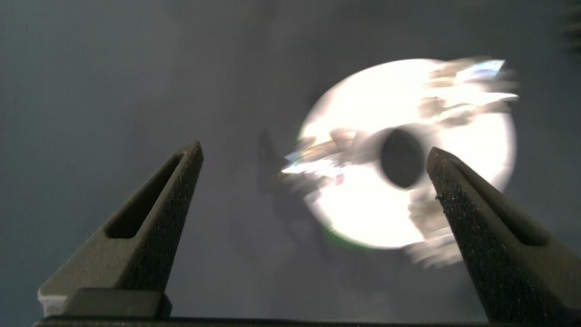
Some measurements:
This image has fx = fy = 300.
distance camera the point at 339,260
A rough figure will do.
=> 25cm
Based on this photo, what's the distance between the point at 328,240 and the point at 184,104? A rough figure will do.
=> 16cm
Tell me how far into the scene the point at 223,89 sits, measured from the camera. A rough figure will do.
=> 23cm
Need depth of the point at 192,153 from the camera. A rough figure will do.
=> 11cm
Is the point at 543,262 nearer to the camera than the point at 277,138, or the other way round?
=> the point at 543,262
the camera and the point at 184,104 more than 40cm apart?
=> no
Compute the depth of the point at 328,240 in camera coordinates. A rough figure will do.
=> 25cm
